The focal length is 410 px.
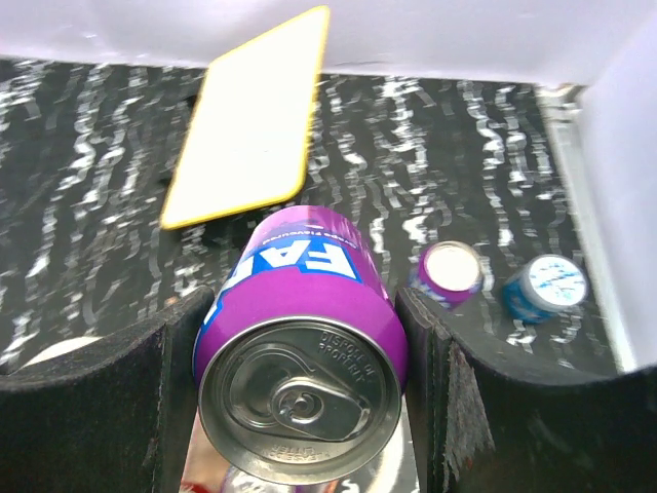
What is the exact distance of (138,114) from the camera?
0.606 metres

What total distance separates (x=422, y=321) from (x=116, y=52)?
731 millimetres

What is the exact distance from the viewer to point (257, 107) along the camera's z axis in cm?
50.6

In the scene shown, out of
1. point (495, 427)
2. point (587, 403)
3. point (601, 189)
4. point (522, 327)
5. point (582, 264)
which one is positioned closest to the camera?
point (587, 403)

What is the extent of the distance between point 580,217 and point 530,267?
7.44 inches

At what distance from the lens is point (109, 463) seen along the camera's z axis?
0.075 metres

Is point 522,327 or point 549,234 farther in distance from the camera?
point 549,234

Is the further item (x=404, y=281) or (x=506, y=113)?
(x=506, y=113)

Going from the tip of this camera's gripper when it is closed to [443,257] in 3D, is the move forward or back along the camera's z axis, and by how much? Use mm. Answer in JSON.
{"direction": "forward", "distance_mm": 259}

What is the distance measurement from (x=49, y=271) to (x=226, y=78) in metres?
0.344

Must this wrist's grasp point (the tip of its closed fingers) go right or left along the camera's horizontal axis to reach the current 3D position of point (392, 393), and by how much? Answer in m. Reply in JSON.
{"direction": "right", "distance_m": 0.025}

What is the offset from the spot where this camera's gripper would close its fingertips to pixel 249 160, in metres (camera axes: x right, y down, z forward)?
(-0.085, -0.122, 0.323)

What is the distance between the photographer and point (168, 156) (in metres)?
0.576

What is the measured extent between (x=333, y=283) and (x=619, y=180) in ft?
2.064

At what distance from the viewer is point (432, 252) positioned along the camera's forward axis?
41.1cm

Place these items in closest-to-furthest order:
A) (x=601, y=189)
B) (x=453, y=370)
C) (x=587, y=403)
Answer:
(x=587, y=403), (x=453, y=370), (x=601, y=189)

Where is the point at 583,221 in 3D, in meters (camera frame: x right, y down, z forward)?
(0.364, -0.041, 0.572)

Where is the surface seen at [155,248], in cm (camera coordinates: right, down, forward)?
(-22.2, -0.3, 51.4)

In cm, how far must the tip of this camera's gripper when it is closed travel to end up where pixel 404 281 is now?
38.1

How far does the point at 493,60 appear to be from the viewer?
65.1cm

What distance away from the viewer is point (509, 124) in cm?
63.9

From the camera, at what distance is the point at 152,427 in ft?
0.311

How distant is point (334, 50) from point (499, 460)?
0.675 metres

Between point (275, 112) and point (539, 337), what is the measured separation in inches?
16.64

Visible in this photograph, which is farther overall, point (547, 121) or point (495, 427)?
point (547, 121)

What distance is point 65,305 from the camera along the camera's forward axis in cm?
47.6

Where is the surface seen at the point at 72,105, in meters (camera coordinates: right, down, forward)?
(-0.390, -0.220, 0.606)
